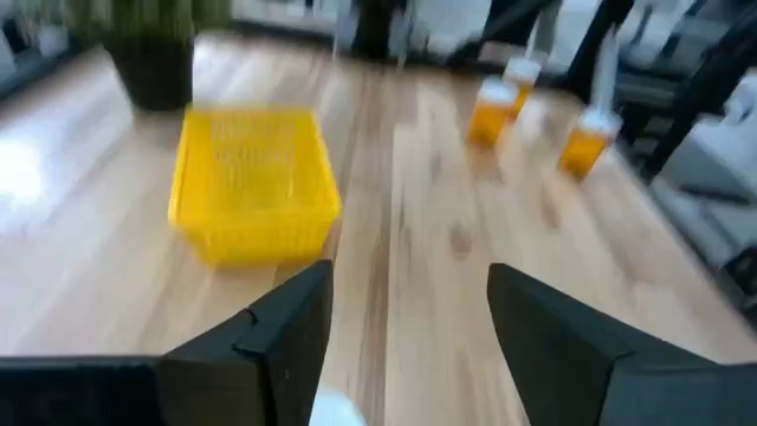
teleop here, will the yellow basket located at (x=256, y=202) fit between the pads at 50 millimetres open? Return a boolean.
False

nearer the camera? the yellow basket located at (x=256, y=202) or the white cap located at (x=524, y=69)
That's the yellow basket.

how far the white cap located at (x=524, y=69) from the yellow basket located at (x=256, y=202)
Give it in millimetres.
About 417 millimetres, straight-line.

